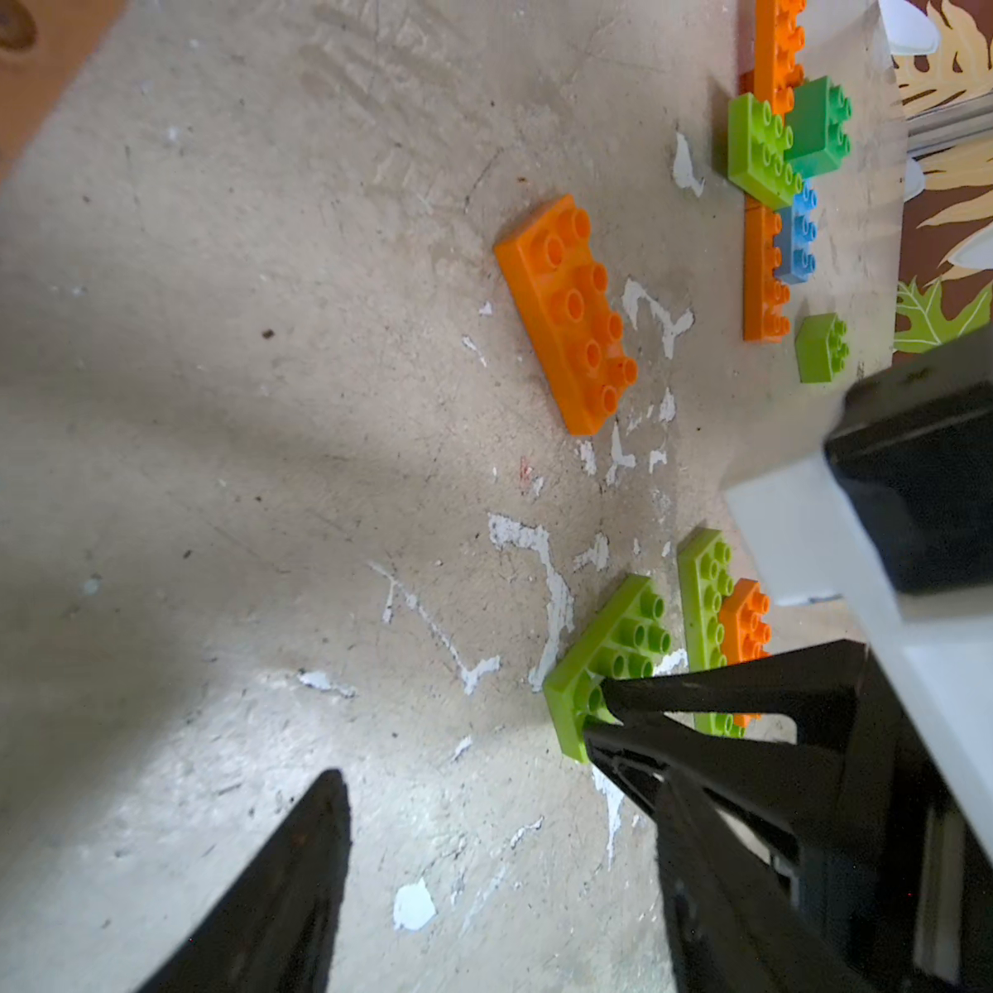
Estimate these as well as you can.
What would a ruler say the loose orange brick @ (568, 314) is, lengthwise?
63 mm

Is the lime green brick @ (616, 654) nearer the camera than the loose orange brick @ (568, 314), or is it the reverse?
The loose orange brick

